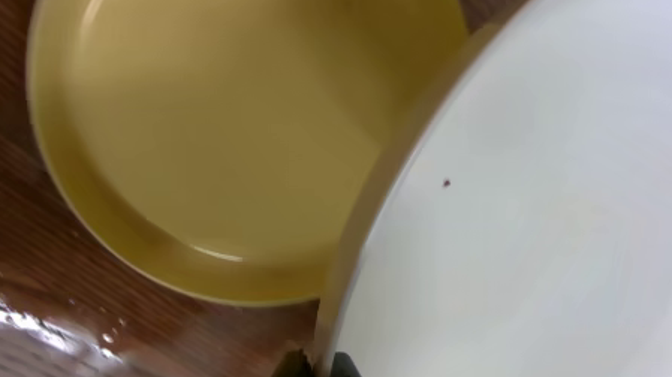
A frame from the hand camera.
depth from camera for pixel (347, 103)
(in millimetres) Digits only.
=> 240
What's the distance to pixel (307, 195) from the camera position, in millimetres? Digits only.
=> 244
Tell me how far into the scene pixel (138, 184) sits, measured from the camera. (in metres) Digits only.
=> 0.22
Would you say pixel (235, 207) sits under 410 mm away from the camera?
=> Yes.
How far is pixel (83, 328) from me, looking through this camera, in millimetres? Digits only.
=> 226
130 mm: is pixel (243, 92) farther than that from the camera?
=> Yes.
